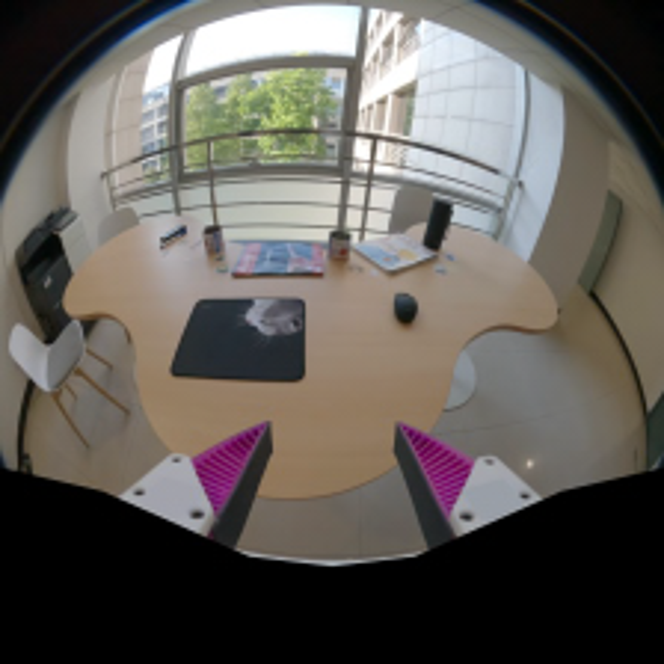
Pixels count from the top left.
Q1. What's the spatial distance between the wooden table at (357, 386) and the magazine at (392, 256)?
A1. Approximately 53.5 centimeters

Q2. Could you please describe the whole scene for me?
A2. A light wooden table with a curvy outline stands in a bright room, holding a dark mouse pad, a computer mouse, magazines and a few other small items. Behind it, a metal railing runs in front of large windows that look out on green trees and buildings. Two gripper fingers with magenta ribbing reach in from the bottom of the view.

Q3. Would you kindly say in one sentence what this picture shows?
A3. It shows a wide-angle view from a robotic gripper facing a curved wooden table with various objects on it, in front of large windows.

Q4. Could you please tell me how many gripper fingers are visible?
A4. There are two gripper fingers visible.

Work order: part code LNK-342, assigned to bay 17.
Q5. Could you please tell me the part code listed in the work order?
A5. LNK-342

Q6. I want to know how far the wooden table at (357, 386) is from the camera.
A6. Approximately 49.8 centimeters

